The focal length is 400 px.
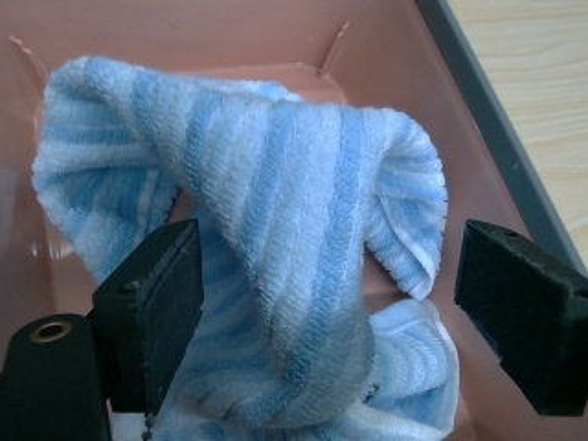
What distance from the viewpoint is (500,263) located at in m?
0.08

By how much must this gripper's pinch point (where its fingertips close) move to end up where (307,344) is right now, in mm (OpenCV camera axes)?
(-7, 22, -20)

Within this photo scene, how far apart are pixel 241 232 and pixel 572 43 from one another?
38.7 cm

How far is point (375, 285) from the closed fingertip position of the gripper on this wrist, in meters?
0.10

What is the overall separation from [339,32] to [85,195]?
0.16 metres

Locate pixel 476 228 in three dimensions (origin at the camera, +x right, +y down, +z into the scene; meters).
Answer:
(0.043, 0.002, 0.092)

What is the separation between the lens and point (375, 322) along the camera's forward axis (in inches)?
6.69

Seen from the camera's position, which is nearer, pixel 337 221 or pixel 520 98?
pixel 337 221

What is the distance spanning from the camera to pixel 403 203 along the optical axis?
7.13 inches

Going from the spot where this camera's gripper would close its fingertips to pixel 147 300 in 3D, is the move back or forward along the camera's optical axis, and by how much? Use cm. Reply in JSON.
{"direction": "back", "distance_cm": 4.6}

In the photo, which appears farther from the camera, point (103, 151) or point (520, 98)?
point (520, 98)

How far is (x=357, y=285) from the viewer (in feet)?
0.31

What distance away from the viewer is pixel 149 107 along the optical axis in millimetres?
104

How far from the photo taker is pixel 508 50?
316 mm

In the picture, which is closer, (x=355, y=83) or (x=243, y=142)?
(x=243, y=142)

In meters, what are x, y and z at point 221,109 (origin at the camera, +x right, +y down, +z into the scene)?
(-0.018, -0.028, 0.101)

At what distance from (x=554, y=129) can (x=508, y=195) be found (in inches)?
7.27

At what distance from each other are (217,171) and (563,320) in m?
0.08

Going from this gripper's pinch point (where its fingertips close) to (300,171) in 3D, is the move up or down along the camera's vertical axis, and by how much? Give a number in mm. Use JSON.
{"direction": "up", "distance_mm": 20}

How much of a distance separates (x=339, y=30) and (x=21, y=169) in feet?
0.58

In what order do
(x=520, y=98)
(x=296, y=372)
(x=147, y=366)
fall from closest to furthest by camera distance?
(x=147, y=366), (x=296, y=372), (x=520, y=98)

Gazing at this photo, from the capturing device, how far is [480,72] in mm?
164

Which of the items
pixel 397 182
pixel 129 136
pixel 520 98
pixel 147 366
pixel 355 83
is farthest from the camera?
pixel 520 98

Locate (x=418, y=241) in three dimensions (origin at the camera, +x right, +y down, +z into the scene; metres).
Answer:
(0.059, 0.010, 0.190)

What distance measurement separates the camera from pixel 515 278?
0.260 feet

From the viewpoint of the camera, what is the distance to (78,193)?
0.15 meters

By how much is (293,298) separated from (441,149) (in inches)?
4.98
